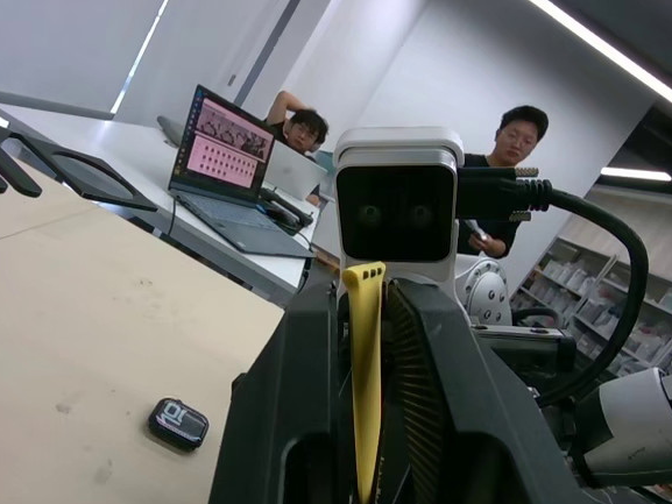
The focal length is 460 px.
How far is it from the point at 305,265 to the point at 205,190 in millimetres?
326

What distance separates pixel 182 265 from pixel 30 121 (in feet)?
1.785

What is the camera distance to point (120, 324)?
0.399m

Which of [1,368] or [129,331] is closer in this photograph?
[1,368]

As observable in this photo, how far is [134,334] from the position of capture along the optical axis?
398 millimetres

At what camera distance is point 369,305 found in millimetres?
95

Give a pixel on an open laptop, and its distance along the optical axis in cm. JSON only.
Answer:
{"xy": [227, 151], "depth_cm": 108.3}

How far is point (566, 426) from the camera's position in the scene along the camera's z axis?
31.2 cm

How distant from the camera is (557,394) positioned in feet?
0.696

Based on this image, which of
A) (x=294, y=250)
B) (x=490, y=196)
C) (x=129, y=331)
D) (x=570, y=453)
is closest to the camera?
(x=490, y=196)

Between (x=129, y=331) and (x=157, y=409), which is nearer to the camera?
(x=157, y=409)

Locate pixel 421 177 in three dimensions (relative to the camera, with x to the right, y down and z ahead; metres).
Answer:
(0.029, -0.026, 0.160)

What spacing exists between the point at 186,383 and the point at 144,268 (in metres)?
0.197

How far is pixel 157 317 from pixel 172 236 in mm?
473

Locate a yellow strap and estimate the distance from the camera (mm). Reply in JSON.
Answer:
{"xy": [363, 380], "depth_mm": 94}

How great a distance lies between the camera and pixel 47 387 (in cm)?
29.2

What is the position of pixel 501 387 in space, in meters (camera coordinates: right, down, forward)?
(0.023, 0.019, 0.064)

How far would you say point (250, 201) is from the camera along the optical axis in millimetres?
1235

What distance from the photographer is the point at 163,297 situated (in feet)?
1.600
